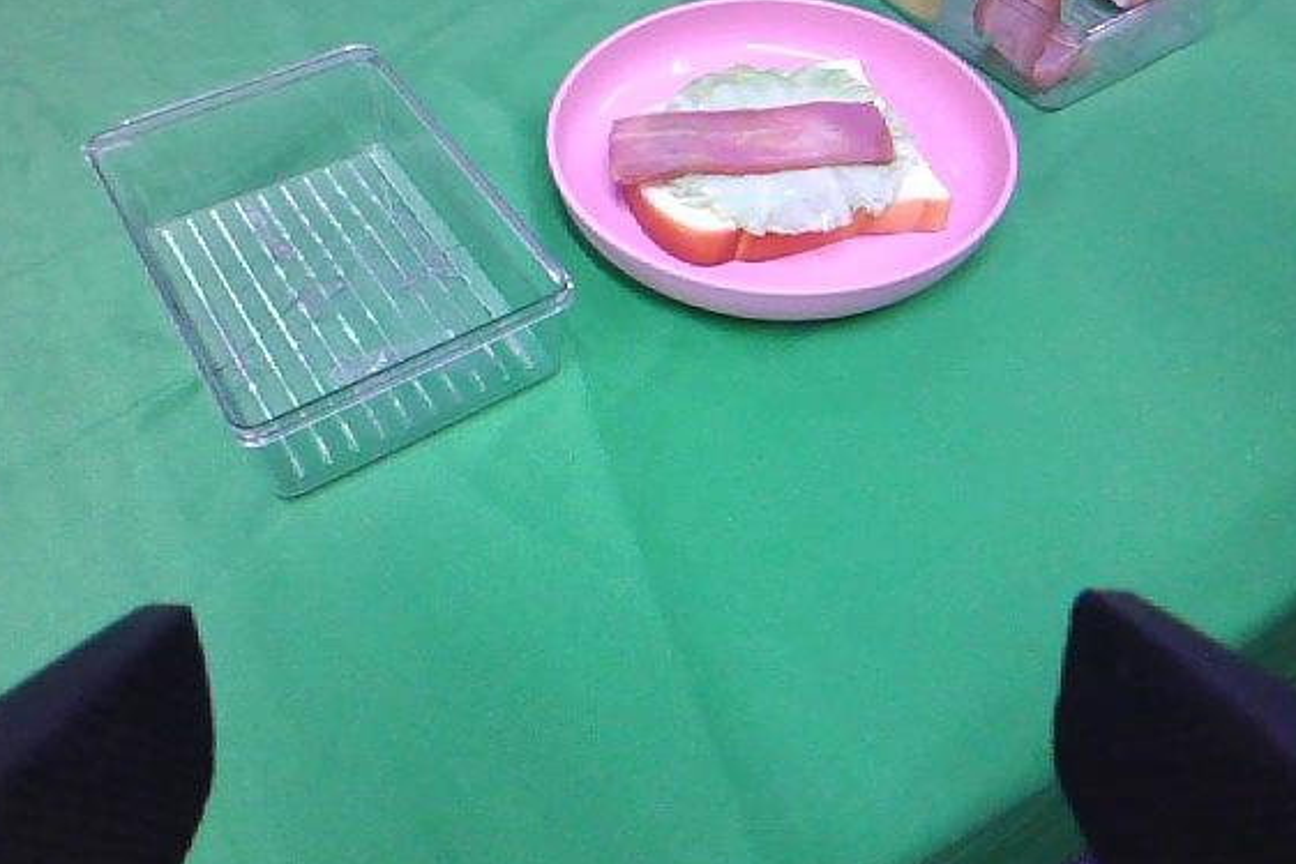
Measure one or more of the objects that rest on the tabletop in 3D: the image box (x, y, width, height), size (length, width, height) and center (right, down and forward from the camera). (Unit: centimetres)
clear plastic basket: [85, 46, 489, 449]; [19.0, 13.3, 5.0]; [-13.1, -7.5, 46.9] cm

